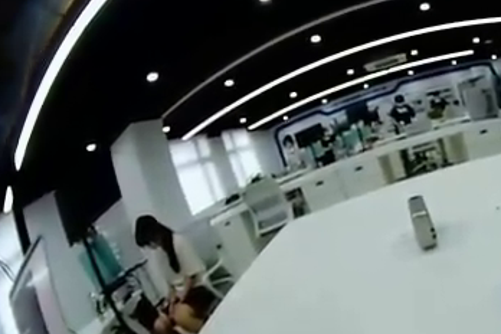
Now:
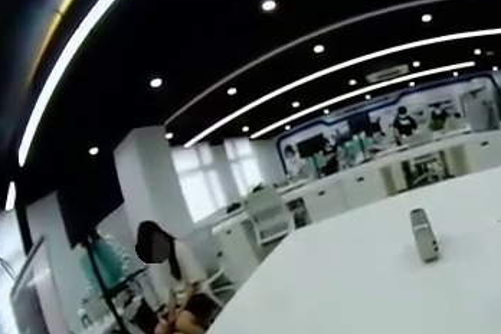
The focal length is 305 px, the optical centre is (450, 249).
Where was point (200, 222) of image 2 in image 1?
[199, 214]
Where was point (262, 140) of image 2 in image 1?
[260, 131]
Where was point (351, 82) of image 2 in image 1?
[349, 72]
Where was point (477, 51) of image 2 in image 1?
[475, 39]
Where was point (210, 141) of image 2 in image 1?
[208, 133]
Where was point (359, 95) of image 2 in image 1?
[357, 85]
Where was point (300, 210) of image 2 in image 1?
[298, 200]
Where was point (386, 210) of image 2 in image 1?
[384, 199]
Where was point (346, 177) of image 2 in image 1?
[344, 167]
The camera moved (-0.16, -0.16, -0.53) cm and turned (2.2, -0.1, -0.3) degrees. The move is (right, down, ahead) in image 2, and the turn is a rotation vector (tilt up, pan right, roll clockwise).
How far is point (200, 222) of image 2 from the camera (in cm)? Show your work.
In image 1: (199, 214)
Lens distortion: too large to triangulate
Depth by eye ~ 387.1 cm
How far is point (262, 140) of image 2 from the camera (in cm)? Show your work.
In image 1: (260, 131)
Lens distortion: too large to triangulate
Depth by eye ~ 481.9 cm
